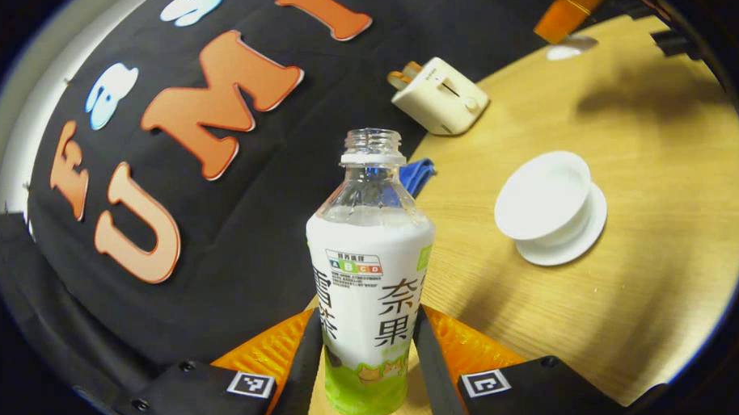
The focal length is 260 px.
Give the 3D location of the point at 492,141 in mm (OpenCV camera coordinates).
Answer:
(213, -127, 396)

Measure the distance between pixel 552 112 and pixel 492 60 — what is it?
599 mm

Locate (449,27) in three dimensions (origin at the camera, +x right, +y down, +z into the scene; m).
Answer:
(0.272, -0.676, 0.629)

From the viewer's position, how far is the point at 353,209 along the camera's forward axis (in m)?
0.103

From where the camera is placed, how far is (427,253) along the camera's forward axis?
10.6cm

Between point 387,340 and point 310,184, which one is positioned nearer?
point 387,340

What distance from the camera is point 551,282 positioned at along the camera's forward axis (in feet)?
0.539

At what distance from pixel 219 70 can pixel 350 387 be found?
0.731 meters

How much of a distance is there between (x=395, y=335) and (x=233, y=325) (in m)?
0.726

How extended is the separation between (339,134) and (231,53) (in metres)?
0.395

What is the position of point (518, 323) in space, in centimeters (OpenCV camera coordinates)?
(12.3, 10.9, 16.7)

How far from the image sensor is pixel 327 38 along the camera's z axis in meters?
0.560

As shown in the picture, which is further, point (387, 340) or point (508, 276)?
point (508, 276)

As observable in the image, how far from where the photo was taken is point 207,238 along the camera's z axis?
56.4 centimetres

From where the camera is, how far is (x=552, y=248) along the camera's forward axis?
0.511 feet

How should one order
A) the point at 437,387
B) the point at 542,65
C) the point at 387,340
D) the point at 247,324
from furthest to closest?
1. the point at 247,324
2. the point at 542,65
3. the point at 387,340
4. the point at 437,387

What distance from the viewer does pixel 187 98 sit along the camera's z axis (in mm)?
473

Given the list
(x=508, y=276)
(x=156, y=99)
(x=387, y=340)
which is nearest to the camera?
(x=387, y=340)

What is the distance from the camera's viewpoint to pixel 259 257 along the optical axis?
2.020ft

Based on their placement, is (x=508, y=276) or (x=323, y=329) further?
(x=508, y=276)

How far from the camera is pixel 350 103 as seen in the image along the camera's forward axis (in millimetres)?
624

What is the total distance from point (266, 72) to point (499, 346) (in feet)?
2.328

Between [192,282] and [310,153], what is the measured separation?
521 mm
